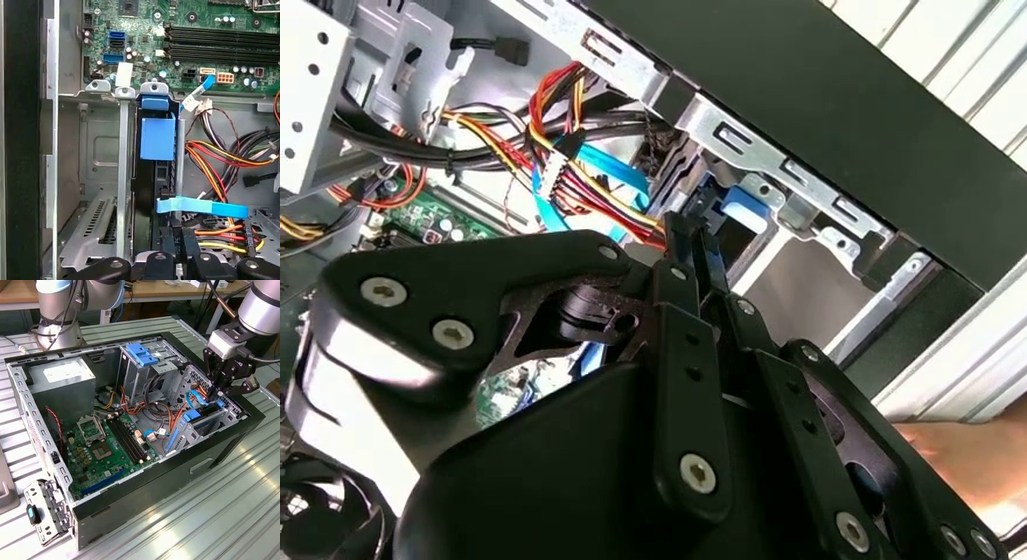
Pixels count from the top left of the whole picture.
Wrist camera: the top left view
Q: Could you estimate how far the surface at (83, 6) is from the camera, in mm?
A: 291 mm
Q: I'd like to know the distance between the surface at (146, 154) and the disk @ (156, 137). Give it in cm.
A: 1.3 cm
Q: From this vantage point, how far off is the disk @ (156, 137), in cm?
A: 16.4 cm
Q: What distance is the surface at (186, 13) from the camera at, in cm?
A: 29.0 cm
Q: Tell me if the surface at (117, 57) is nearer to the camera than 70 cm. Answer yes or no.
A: yes
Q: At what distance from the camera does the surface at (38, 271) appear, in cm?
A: 15.8 cm
